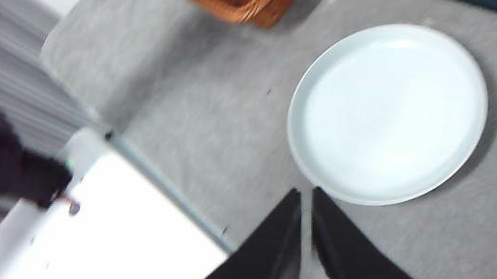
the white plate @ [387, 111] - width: 184mm.
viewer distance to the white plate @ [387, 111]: 405mm.
